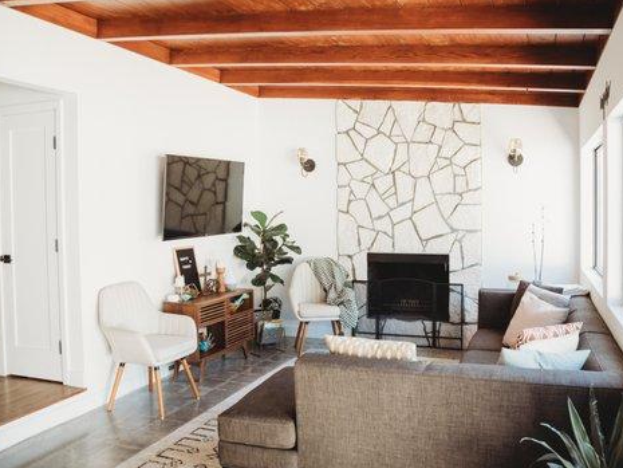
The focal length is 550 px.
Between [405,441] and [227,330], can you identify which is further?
[227,330]

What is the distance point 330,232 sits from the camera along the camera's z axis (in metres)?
6.27

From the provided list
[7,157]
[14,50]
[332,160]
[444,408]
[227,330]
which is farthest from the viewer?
[332,160]

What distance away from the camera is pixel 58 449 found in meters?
3.53

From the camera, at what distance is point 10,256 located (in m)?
4.43

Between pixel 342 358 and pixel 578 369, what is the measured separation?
3.77 feet

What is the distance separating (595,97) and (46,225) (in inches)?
165

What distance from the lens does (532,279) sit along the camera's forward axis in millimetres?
5605

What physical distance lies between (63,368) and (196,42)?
2.78 meters

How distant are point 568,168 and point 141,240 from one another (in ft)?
13.7

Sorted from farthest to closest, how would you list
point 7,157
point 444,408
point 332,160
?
point 332,160, point 7,157, point 444,408

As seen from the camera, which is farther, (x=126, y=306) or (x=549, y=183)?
(x=549, y=183)

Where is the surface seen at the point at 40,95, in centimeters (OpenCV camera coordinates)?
(-198, -102, 415)

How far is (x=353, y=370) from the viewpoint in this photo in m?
2.59

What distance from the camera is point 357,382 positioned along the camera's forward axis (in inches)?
102

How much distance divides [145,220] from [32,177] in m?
0.89

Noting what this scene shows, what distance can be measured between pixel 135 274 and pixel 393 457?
286 centimetres

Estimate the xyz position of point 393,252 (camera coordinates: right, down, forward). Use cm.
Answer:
(90, 21, 602)

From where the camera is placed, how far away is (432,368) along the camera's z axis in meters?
2.51

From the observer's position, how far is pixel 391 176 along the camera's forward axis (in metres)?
6.02

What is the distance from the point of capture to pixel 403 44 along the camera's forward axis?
433cm

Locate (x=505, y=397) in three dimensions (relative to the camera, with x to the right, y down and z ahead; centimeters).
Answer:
(84, 71, 235)
